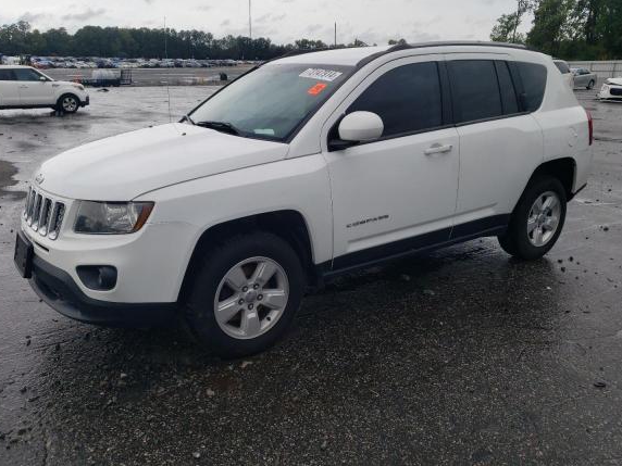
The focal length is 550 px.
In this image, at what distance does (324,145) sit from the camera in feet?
11.8

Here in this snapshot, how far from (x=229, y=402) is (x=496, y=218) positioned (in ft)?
9.40

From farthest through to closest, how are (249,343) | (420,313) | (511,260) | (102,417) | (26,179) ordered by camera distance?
1. (26,179)
2. (511,260)
3. (420,313)
4. (249,343)
5. (102,417)

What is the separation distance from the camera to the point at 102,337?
12.4 feet

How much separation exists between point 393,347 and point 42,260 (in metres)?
2.26

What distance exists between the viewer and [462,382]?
3291 mm

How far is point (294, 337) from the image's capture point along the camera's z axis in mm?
3835

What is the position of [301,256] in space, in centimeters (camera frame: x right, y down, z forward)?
(-6, 16, 369)

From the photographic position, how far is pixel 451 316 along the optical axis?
4.17 meters

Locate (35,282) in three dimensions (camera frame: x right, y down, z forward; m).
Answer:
(-1.73, 0.31, 3.44)

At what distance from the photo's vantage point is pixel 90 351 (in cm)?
359

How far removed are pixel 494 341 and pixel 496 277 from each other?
1.26 meters

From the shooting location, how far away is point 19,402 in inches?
119

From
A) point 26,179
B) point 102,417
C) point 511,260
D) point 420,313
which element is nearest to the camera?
point 102,417

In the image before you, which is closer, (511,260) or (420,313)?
(420,313)

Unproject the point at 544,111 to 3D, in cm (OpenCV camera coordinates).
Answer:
(210, -110, 502)

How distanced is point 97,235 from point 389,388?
6.12 feet

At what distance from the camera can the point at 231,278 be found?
10.9 feet

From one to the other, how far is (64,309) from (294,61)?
8.60 feet

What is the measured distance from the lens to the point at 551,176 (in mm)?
5245

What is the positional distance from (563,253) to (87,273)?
4570 mm

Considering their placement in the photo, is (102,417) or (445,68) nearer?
(102,417)

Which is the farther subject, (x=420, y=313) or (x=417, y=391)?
(x=420, y=313)
